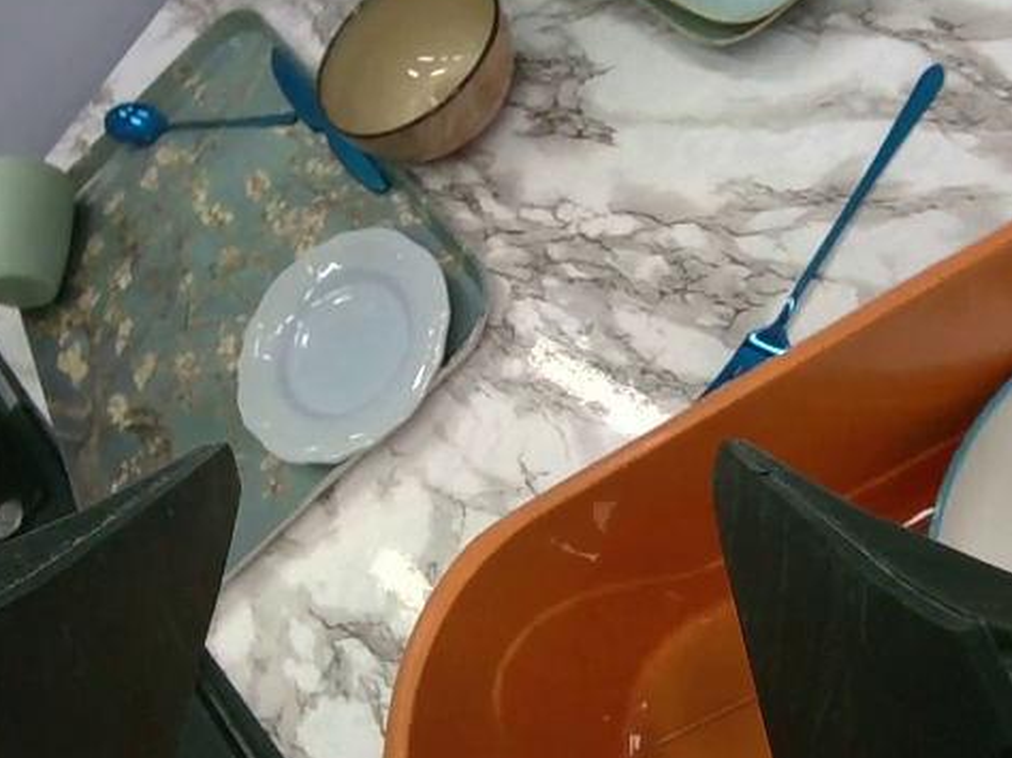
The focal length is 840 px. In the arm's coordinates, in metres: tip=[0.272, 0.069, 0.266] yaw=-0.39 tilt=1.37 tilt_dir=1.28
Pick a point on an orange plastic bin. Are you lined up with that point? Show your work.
Orange plastic bin: at (577, 716)
Going straight down, the gripper lands at: (747, 647)
Offset right in the picture ≈ -0.053 m
Offset up in the picture ≈ -0.028 m
Picture right, in the arm's axes = (cos(yaw), sin(yaw)) = (cos(-0.39), sin(-0.39)) = (0.925, -0.380)
Picture up, in the arm's axes = (-sin(yaw), cos(yaw)) = (0.380, 0.925)
Move = offset right × picture right + offset up × picture up = -0.053 × (0.925, -0.380) + (-0.028) × (0.380, 0.925) = (-0.060, -0.006) m
Target = tip + move = (0.272, 0.069) + (-0.060, -0.006) = (0.212, 0.063) m
Distance to move = √((-0.060)² + (-0.006)²) = 0.060 m
Lined up (within 0.02 m)? 0.060 ≥ 0.02, so no
